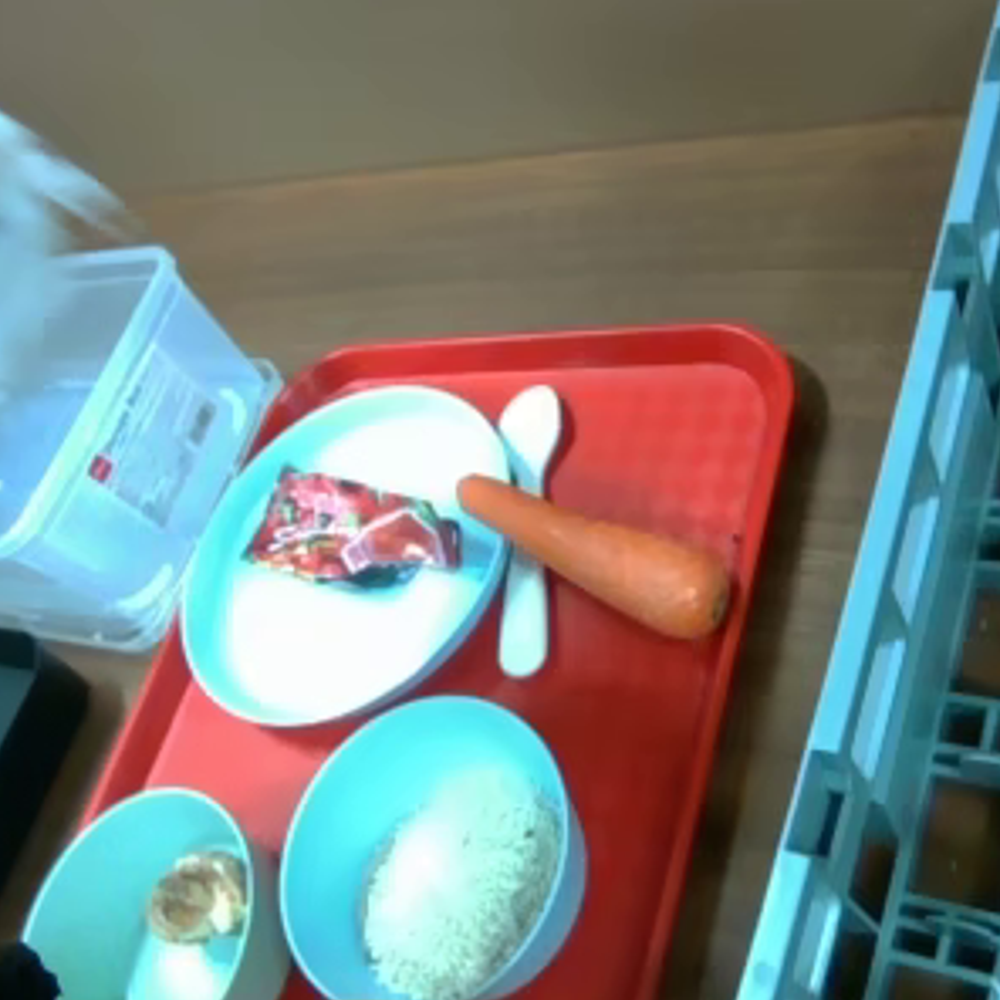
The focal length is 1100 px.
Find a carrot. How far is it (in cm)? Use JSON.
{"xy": [657, 579], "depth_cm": 42.4}
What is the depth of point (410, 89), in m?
0.626
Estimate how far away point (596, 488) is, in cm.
50.3
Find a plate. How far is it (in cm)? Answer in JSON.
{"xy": [309, 650], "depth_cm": 52.4}
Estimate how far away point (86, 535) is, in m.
0.533
